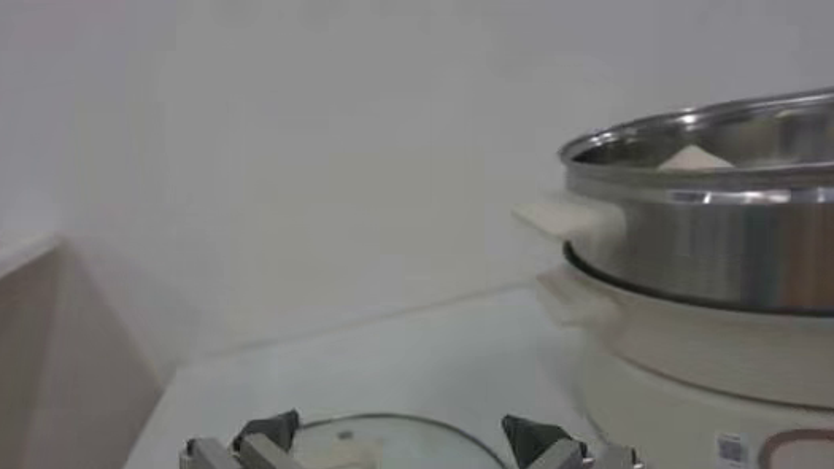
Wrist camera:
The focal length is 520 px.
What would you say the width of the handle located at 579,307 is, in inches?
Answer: 1.4
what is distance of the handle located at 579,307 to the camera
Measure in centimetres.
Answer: 35.3
